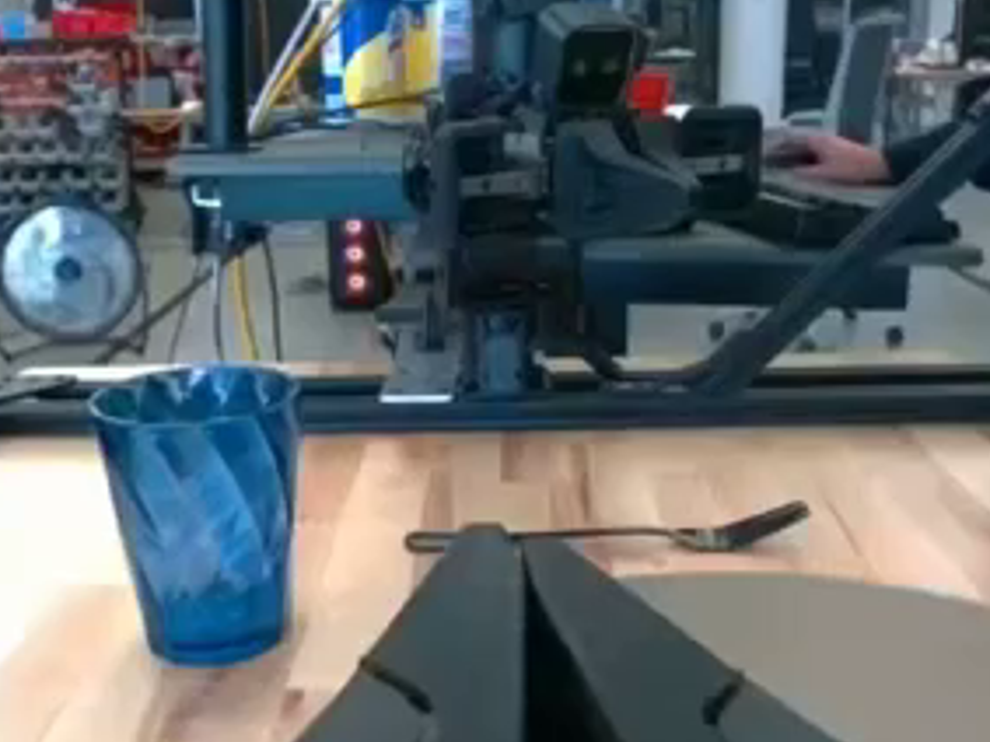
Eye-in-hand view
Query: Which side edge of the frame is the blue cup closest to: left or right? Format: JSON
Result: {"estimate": "left"}
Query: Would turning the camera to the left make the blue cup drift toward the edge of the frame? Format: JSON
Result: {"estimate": "no"}
